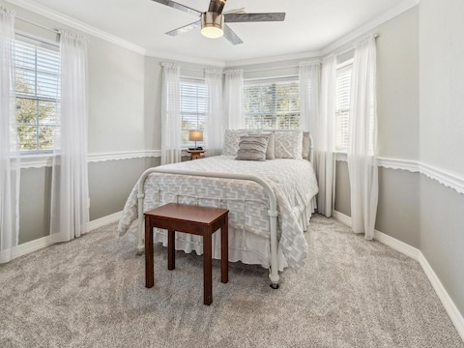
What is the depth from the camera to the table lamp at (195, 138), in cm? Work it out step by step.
Edge pixels: (195, 130), (195, 149)
True span across the line of sight ≈ 33.5 cm
Span in the image = 149 - 130 = 19 px
Focal length ≈ 240 px
Depth = focal length × true span / span in the image = 240 × 33.5 / 19 = 423.2 cm
